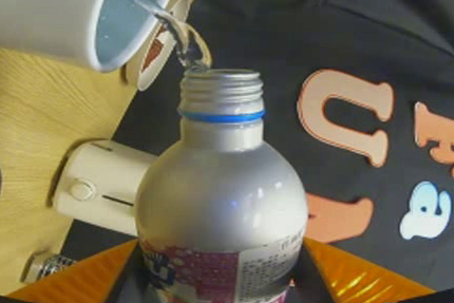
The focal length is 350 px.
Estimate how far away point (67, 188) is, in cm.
41.8
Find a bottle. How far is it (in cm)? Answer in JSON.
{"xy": [223, 214], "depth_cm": 10.0}
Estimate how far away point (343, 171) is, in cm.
79.5
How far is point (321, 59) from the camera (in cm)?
84.1
